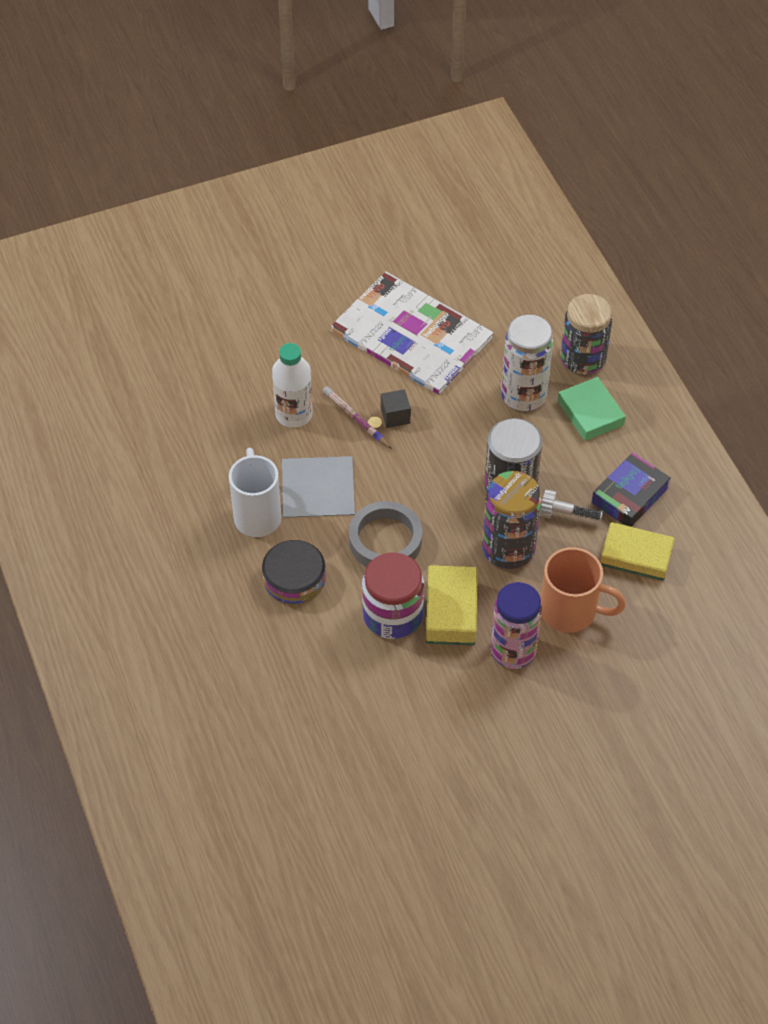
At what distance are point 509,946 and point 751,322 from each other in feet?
6.340

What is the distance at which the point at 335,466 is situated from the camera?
2.624 m

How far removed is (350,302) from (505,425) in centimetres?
39.7

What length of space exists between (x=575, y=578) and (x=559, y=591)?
0.321ft

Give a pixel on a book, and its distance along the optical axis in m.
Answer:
(411, 332), 2.752 m

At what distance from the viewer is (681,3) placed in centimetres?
437.8

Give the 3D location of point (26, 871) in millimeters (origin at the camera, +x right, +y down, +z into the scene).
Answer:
(-601, 604, 3136)

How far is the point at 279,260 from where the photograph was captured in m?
2.848

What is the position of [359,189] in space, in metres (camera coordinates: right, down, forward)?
(-0.038, -0.507, 2.933)

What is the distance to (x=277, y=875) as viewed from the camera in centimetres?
227.7

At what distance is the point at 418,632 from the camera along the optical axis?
2.473 meters

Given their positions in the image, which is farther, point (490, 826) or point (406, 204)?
point (406, 204)

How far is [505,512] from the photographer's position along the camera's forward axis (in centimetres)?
242.2

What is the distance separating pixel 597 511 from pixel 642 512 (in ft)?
0.203

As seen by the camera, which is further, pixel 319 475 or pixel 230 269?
pixel 230 269

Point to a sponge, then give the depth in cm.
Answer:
(451, 605), 245.2 cm

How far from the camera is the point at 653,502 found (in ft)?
8.481

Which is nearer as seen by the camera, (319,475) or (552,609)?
(552,609)

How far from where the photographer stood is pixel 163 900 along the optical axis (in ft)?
7.409
